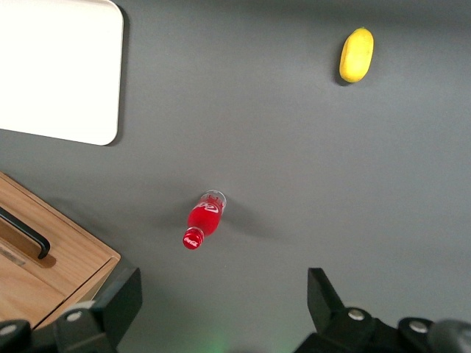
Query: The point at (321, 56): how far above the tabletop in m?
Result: Its height is 0.000 meters.
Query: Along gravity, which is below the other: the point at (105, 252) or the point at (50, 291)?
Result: It's the point at (105, 252).
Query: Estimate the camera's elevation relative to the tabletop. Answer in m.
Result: The camera is at 0.565 meters.
